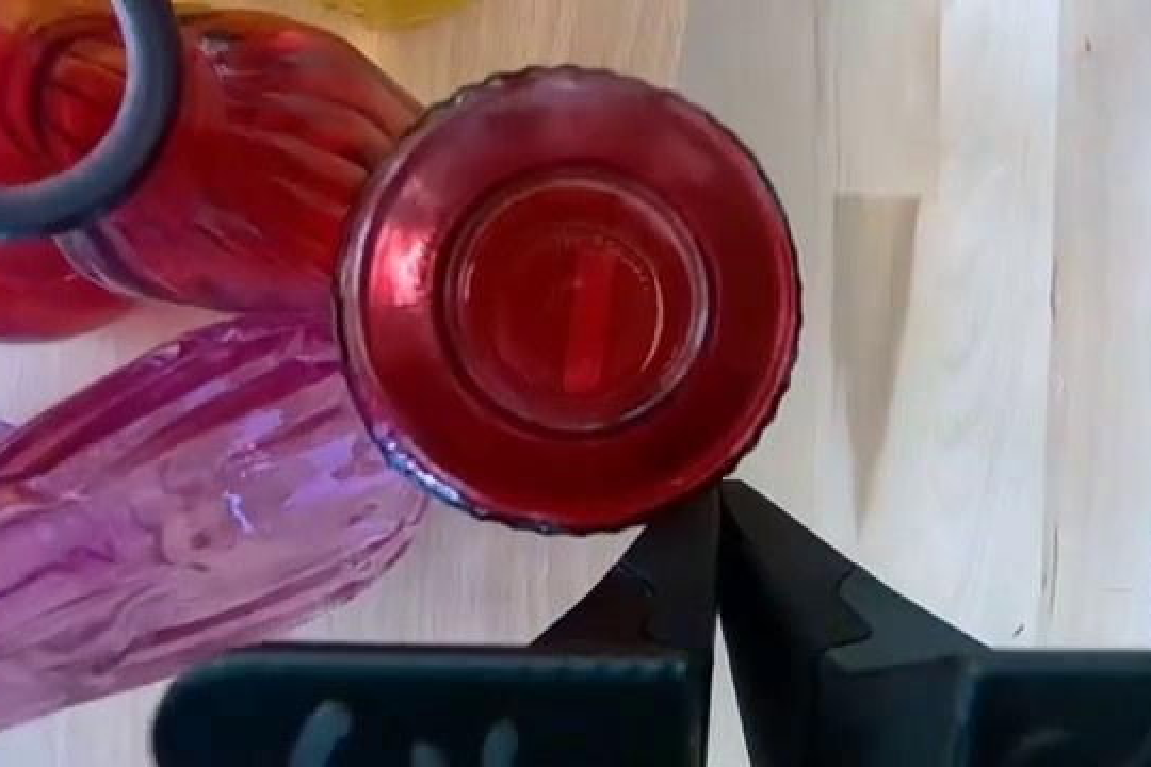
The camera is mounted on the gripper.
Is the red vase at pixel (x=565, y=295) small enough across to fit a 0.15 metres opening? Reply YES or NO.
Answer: YES.
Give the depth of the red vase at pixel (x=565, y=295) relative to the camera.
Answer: 8.9 centimetres.
